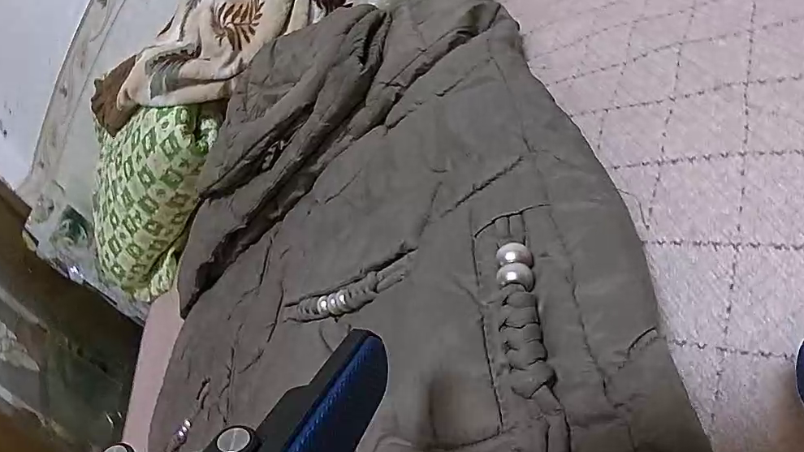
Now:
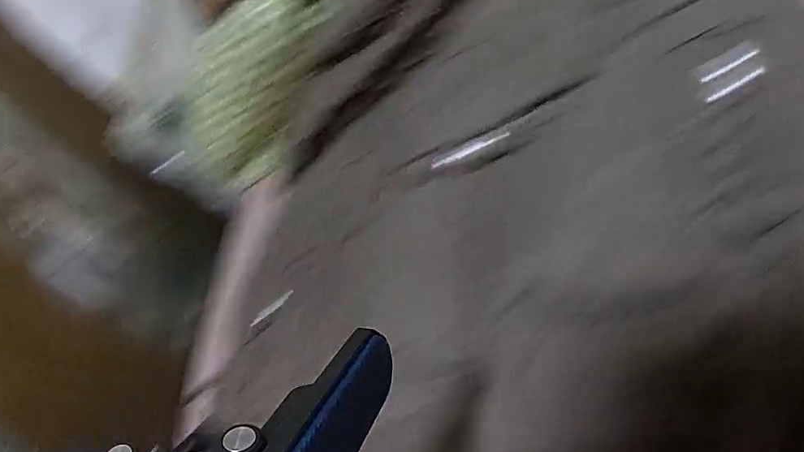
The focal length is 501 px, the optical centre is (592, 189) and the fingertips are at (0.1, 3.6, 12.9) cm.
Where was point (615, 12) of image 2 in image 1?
[455, 171]
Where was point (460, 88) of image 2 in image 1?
[331, 233]
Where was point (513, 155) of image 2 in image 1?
[369, 307]
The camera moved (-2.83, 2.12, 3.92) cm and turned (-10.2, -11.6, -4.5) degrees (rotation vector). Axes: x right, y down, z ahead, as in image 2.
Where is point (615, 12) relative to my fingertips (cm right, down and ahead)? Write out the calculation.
In image 1: (455, 171)
Lens distortion: too large to triangulate
Depth by eye: about 19.3 cm
Right of the camera: about 0.9 cm
Down from the camera: about -7.1 cm
Offset = (right, down, depth) - fingertips = (0.9, -7.1, 19.3) - (0.1, 3.6, 12.9) = (0.8, -10.7, 6.4) cm
If I closed now, would that point be between the fingertips? no
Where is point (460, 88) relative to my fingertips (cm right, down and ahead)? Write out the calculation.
In image 1: (331, 233)
Lens distortion: too large to triangulate
Depth by eye: about 26.6 cm
Right of the camera: about -7.3 cm
Down from the camera: about -5.6 cm
Offset = (right, down, depth) - fingertips = (-7.3, -5.6, 26.6) - (0.1, 3.6, 12.9) = (-7.4, -9.2, 13.7) cm
If I closed now, would that point be between the fingertips? no
